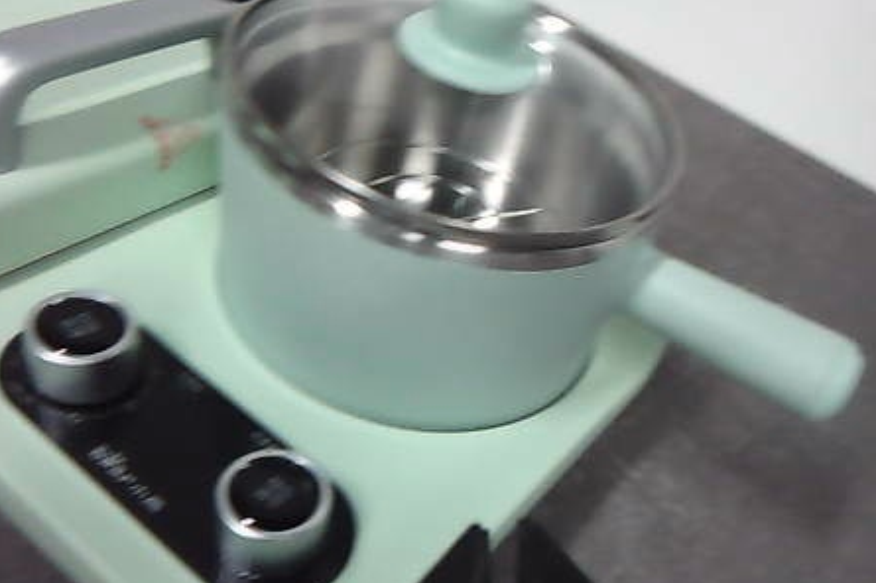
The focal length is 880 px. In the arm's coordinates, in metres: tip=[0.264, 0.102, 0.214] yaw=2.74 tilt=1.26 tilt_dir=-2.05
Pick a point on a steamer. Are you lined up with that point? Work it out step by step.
Steamer: at (426, 247)
Spot straight below the gripper: below the image
Error right in the image ≈ -0.012 m
Error up in the image ≈ 0.137 m
Image right, in the arm's axes = (cos(yaw), sin(yaw)) = (cos(2.74), sin(2.74)) = (-0.920, 0.391)
Image up, in the arm's axes = (-sin(yaw), cos(yaw)) = (-0.391, -0.920)
Move = error right × image right + error up × image up = -0.012 × (-0.920, 0.391) + 0.137 × (-0.391, -0.920) = (-0.043, -0.131) m
New position = tip + move = (0.264, 0.102) + (-0.043, -0.131) = (0.221, -0.029) m
Length of the move = √((-0.043)² + (-0.131)²) = 0.138 m
Lined up (within 0.02 m)? 0.138 ≥ 0.02, so no
